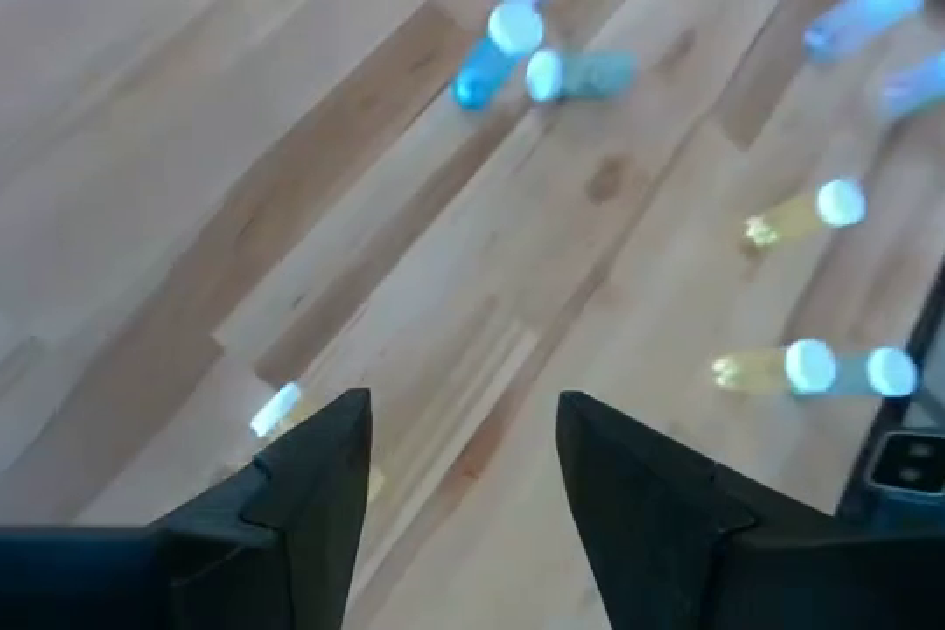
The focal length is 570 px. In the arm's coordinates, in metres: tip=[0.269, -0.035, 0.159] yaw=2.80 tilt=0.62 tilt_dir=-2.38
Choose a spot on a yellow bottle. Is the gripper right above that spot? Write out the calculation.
Yellow bottle: pixel (275, 412)
Where the gripper would land: (332, 426)
Offset right in the image: about -0.028 m
Offset up in the image: about 0.007 m
Image right, in the arm's axes = (cos(yaw), sin(yaw)) = (cos(2.80), sin(2.80)) = (-0.942, 0.335)
Image up, in the arm's axes = (-sin(yaw), cos(yaw)) = (-0.335, -0.942)
Move = offset right * image right + offset up * image up = -0.028 * (-0.942, 0.335) + 0.007 * (-0.335, -0.942) = (0.024, -0.016) m
Target = tip + move = (0.269, -0.035) + (0.024, -0.016) = (0.293, -0.051) m
Length of the move = sqrt(0.024^2 + (-0.016)^2) = 0.029 m
Lined up (within 0.02 m)? 0.029 >= 0.02, so no
